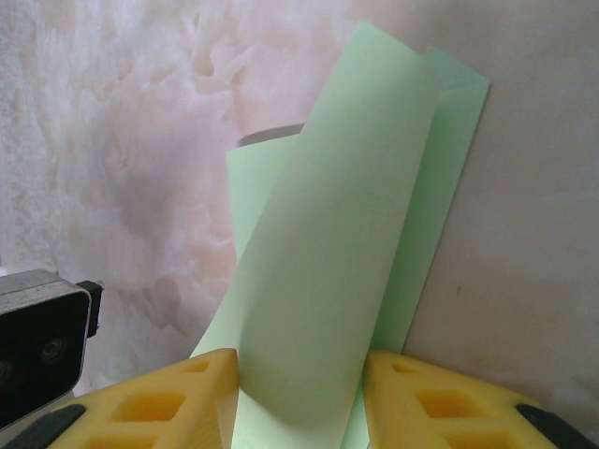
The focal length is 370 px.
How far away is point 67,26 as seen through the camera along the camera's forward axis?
0.23 meters

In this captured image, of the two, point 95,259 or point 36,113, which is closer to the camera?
point 95,259

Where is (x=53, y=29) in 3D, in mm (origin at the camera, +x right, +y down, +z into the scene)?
(-174, -141, 257)

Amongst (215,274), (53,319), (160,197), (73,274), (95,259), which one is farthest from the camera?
(73,274)

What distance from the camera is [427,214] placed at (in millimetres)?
82

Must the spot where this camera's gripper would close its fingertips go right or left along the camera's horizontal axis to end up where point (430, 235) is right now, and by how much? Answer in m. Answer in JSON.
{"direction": "right", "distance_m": 0.028}

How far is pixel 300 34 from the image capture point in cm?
10.2

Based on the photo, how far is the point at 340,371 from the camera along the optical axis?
8.6 cm

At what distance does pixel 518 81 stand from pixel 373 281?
48 mm

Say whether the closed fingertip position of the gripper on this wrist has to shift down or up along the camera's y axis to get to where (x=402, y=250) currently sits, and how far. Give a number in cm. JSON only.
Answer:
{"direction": "up", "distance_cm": 3.0}

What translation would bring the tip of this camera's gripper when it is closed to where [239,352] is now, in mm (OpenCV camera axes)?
(-17, -3, 4)

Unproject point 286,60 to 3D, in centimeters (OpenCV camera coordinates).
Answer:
(-0.4, -4.9, 10.7)

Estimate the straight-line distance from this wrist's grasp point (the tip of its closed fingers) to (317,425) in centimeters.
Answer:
1.4

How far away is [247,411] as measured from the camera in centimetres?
9.5

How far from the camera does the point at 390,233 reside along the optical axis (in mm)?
81

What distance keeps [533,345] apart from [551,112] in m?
0.04

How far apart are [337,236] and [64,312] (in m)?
0.10

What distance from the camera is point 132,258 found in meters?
0.20

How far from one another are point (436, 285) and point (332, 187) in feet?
0.10

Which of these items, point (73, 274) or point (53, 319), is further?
point (73, 274)

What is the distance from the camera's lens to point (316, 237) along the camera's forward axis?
84 millimetres

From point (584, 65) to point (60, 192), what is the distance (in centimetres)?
32.3

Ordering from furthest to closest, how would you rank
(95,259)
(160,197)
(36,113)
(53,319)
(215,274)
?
(36,113), (95,259), (160,197), (215,274), (53,319)

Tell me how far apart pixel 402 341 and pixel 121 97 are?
0.18m

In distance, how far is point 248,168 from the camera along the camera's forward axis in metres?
0.12

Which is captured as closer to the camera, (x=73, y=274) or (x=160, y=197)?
(x=160, y=197)

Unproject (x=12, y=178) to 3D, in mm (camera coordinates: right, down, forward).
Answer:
(-325, -57, 413)
